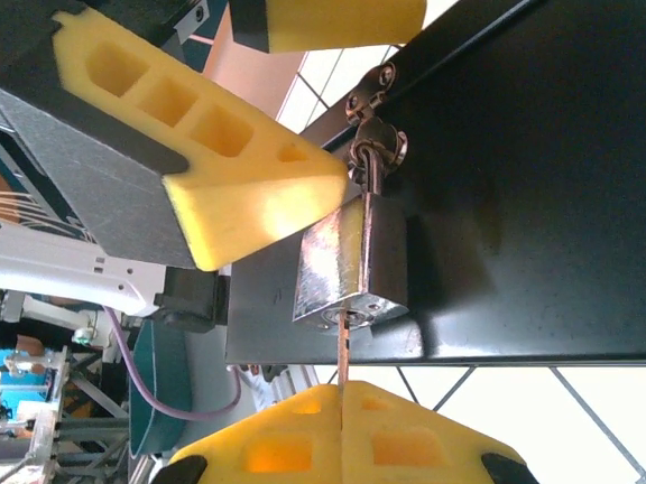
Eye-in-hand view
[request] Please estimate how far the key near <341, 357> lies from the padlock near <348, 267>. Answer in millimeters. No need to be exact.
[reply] Roughly 21 mm.
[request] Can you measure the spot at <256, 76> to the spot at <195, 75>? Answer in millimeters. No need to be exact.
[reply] Just about 651 mm.
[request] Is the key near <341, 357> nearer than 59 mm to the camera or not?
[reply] No.
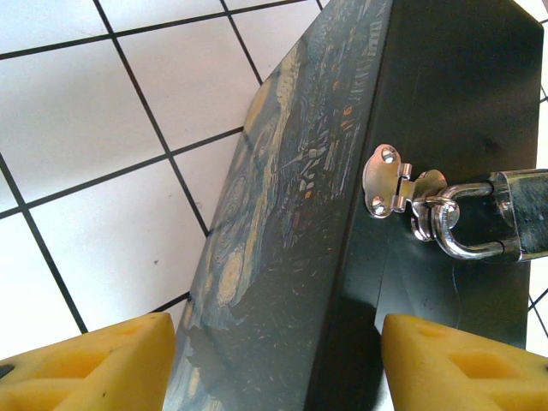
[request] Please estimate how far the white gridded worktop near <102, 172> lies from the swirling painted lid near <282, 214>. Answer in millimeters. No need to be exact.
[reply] Roughly 163 mm.
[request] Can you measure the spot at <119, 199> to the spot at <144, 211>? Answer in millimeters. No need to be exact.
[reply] Just about 18 mm.
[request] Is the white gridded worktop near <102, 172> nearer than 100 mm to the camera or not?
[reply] No.
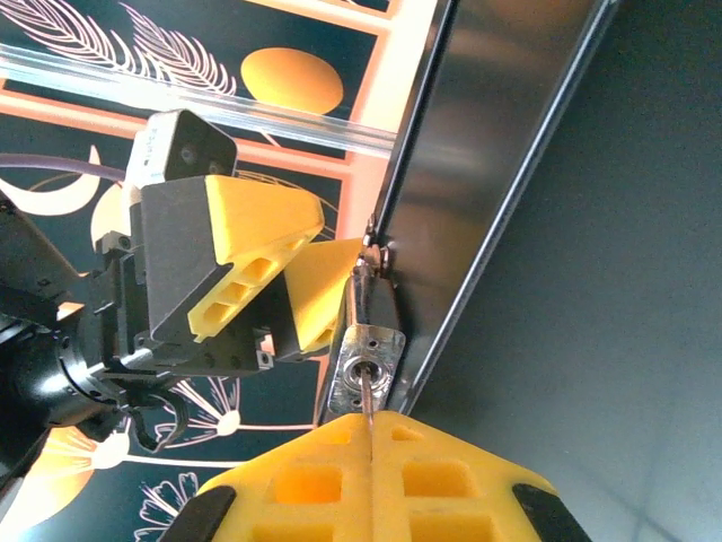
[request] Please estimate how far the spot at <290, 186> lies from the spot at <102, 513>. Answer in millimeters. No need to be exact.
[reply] Roughly 600 mm.
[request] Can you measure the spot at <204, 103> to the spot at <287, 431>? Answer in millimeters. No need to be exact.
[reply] Just about 606 mm.
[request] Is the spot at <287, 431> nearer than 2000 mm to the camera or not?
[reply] Yes.
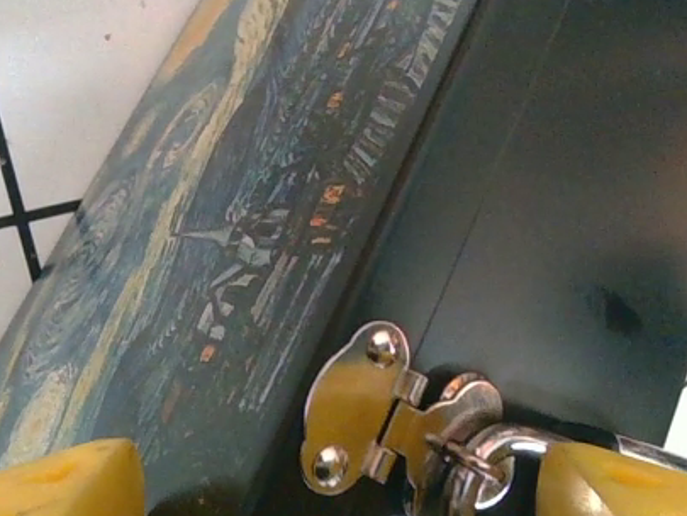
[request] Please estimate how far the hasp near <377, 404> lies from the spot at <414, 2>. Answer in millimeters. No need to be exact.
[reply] Roughly 66 mm.
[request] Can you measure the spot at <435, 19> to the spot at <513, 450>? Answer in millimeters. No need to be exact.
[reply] Just about 66 mm.
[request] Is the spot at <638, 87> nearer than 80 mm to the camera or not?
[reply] No.
